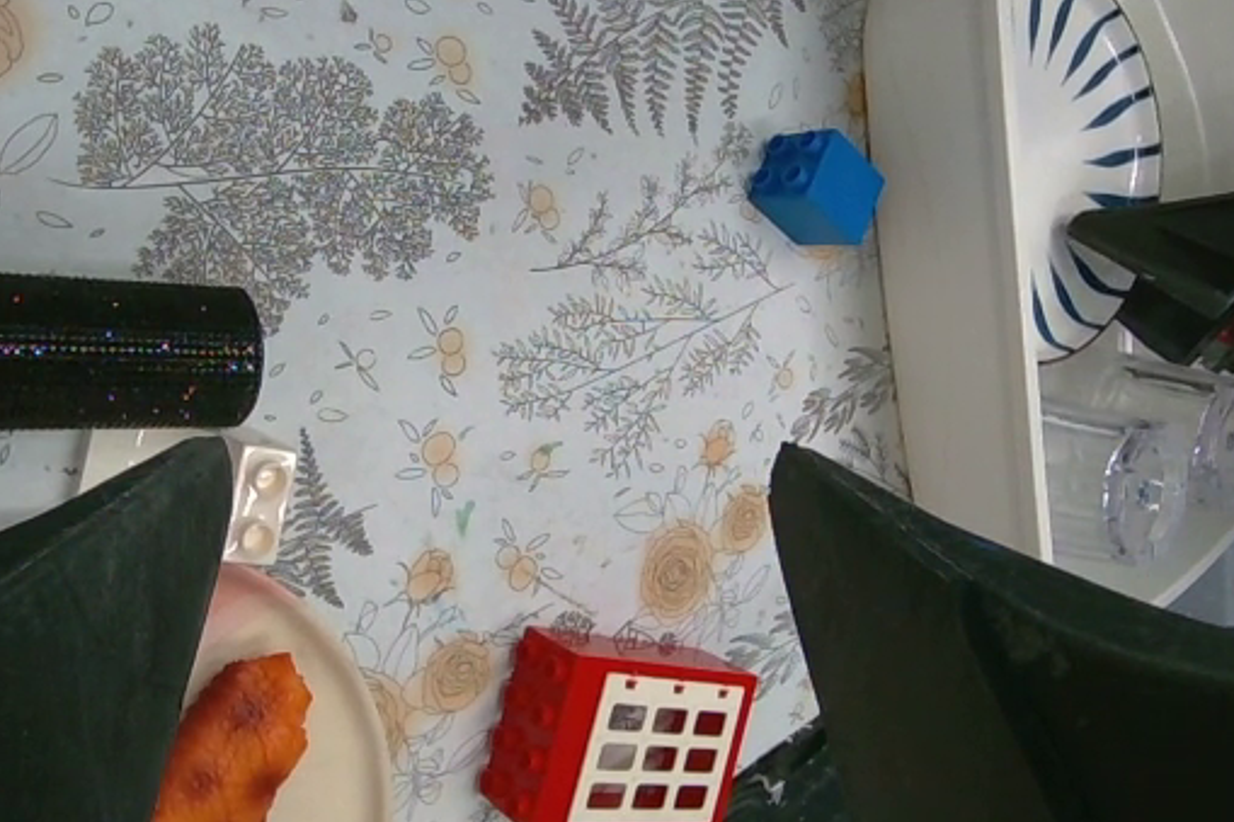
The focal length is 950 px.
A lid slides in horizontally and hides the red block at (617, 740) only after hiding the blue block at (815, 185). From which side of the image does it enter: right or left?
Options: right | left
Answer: right
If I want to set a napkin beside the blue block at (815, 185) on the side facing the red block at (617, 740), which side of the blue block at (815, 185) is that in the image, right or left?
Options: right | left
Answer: left
